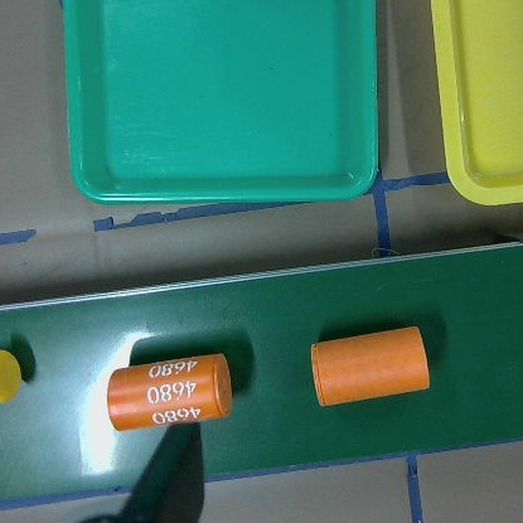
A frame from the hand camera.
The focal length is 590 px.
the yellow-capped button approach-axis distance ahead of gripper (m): 0.265
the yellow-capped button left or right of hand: left
